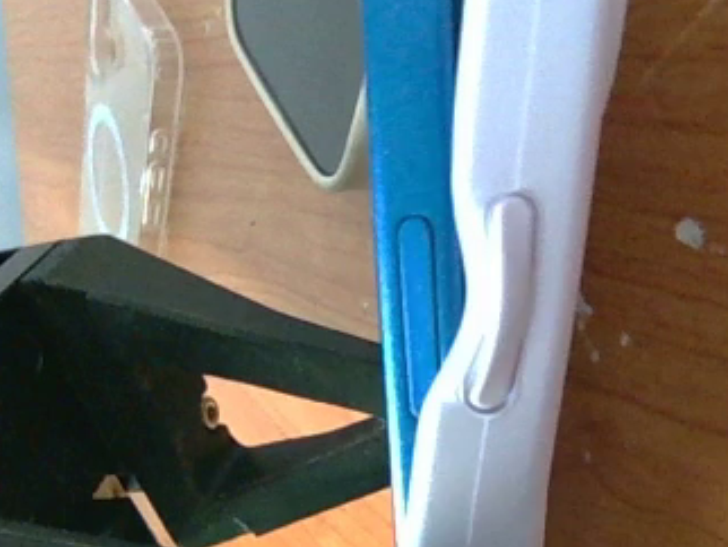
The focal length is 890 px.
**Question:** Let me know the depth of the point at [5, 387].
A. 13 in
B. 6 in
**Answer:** B.

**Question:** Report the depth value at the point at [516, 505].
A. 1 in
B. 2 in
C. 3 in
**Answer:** C.

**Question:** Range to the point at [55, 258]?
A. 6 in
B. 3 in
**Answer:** A.

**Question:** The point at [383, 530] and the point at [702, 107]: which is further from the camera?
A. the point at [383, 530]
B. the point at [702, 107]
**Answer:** A.

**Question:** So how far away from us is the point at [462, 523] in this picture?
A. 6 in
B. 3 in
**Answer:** B.

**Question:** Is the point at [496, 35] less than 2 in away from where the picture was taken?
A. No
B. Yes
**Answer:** A.

